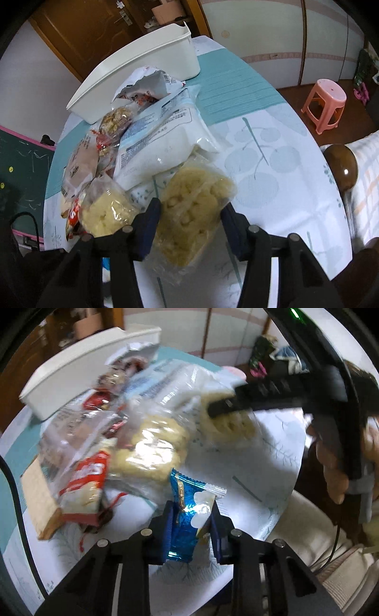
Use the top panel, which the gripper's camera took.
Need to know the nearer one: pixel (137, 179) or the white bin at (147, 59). Pixel (137, 179).
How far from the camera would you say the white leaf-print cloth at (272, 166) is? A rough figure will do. About 13 cm.
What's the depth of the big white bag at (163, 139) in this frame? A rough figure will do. About 13 cm.
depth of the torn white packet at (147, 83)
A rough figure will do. About 16 cm.
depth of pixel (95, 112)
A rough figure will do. About 26 cm.
